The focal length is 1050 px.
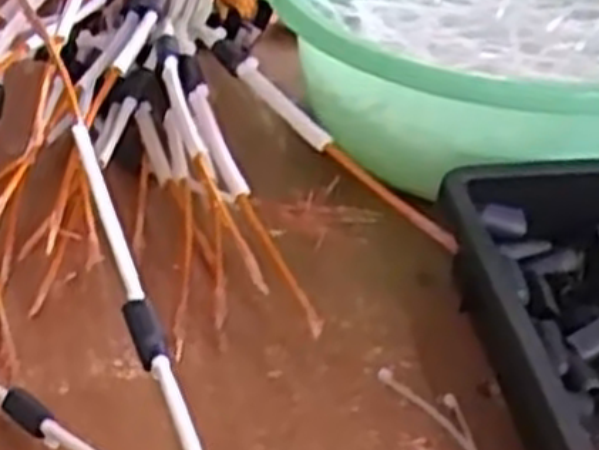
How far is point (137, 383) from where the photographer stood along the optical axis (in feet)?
1.791

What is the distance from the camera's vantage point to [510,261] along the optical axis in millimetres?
590

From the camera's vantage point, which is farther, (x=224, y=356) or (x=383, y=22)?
(x=383, y=22)

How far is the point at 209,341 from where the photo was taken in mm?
578

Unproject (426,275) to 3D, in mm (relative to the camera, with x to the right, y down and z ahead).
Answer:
(69, 29, 622)

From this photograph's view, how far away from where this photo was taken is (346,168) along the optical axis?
23.53 inches

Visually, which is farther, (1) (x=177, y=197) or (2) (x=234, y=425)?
(1) (x=177, y=197)

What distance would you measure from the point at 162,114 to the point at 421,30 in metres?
0.172

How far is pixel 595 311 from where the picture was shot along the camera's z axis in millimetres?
586

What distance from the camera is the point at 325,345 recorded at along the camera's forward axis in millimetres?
573

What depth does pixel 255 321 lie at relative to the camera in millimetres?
587

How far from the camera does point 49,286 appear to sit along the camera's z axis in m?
0.596

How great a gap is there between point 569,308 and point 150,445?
8.93 inches

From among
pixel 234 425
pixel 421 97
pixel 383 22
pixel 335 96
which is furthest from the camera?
pixel 383 22

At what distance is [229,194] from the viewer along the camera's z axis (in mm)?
616

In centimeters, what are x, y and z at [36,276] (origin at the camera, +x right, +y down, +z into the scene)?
(-15.4, 3.0, 60.7)

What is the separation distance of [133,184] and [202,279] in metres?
0.120

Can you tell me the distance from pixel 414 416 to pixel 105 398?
0.155 meters

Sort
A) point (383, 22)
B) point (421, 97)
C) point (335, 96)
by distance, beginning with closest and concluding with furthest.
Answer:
1. point (421, 97)
2. point (335, 96)
3. point (383, 22)

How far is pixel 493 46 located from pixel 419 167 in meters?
0.092

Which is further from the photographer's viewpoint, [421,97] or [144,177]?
[144,177]

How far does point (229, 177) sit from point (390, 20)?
0.610 feet

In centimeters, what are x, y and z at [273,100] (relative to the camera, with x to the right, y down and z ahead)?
(-1.6, -7.2, 63.2)
